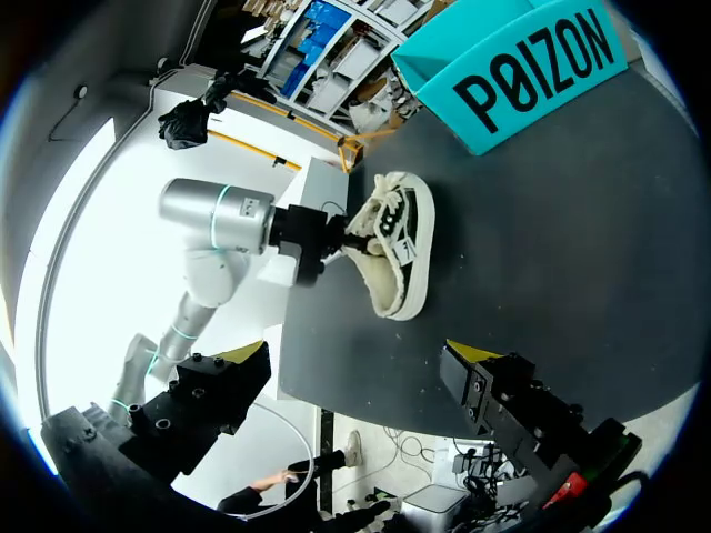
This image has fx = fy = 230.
(1) which is deeper point 530,273 or point 416,360
Solution: point 416,360
(2) What is the direct line distance between the shoe at 398,250 and point 472,193 (inches)?
Solution: 5.9 inches
(3) Which is more close to camera, point 282,180 or point 460,283?
Solution: point 460,283
(4) Which has the larger distance to the camera, the shoe at 398,250 or point 307,185?
Solution: point 307,185
(5) Point 430,142 is how far from the camera (inches)?
Solution: 17.1 inches
(6) Report the depth value at point 472,193. Use inches.
Solution: 12.5 inches
(7) Calculate the distance from point 307,185 to point 460,283. Use inches.
Solution: 18.5 inches
(8) Point 430,142 and point 416,360: distance (inches)?
Solution: 16.6 inches
